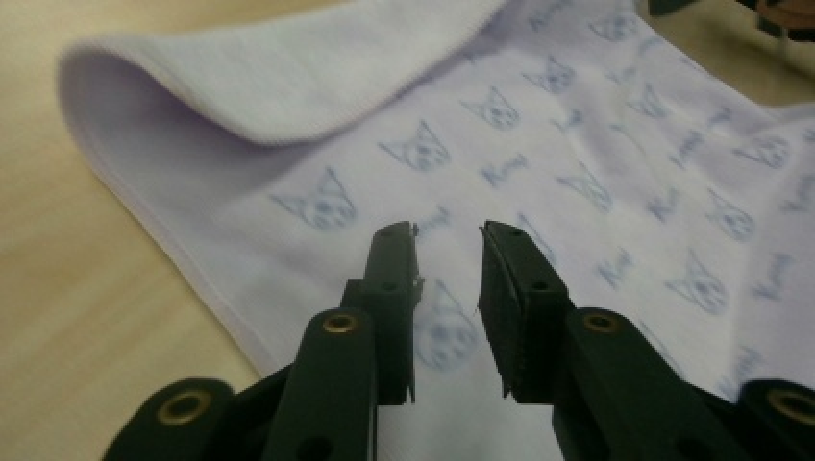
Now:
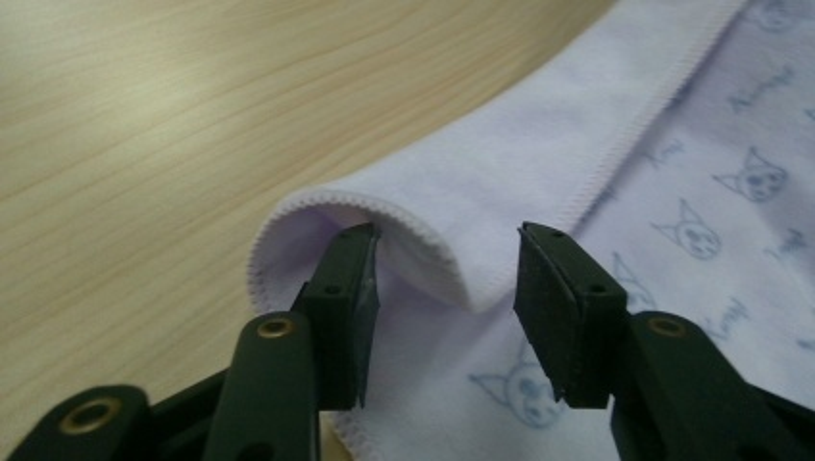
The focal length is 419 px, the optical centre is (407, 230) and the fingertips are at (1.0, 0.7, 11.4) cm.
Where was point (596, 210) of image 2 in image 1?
[412, 90]
